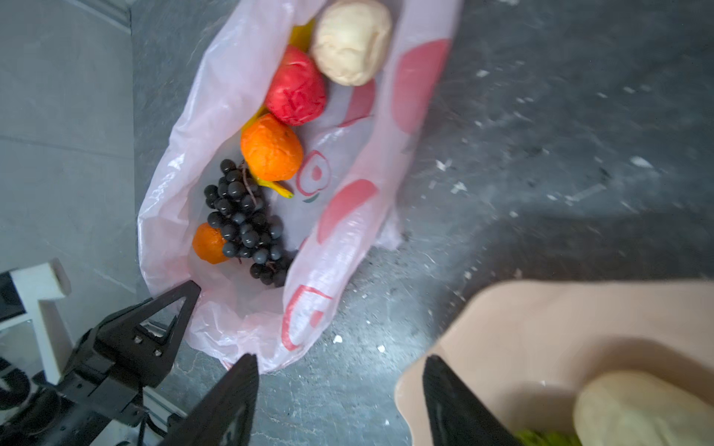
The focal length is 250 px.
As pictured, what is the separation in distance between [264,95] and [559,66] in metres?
0.239

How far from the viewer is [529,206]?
198 millimetres

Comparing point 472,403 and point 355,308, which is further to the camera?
point 355,308

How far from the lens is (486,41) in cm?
20.9

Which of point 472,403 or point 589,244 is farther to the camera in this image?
point 589,244

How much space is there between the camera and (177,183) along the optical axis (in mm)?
235

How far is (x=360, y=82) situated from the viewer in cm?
23.5

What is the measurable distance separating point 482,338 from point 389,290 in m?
0.091

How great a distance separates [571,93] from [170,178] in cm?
33.4

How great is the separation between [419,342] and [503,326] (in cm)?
8.2

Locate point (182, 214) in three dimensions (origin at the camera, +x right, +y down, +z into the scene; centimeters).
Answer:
(-16.3, -0.9, 25.7)

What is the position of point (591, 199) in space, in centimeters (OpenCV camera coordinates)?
(18.1, -1.6, 18.1)

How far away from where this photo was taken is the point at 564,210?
0.188 m

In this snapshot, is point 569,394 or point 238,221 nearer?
point 569,394

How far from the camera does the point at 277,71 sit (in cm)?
23.4

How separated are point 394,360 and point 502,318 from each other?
0.389ft

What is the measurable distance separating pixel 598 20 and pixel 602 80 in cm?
3.9

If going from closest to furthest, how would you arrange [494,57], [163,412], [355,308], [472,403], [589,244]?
[472,403]
[589,244]
[494,57]
[355,308]
[163,412]

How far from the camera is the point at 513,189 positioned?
0.202m

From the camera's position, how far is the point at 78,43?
493 mm

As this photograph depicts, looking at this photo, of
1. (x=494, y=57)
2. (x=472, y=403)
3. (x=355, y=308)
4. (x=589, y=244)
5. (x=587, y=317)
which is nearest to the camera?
(x=472, y=403)

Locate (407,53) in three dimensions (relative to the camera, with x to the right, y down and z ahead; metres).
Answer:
(0.041, -0.097, 0.153)

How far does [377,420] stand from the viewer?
0.872ft
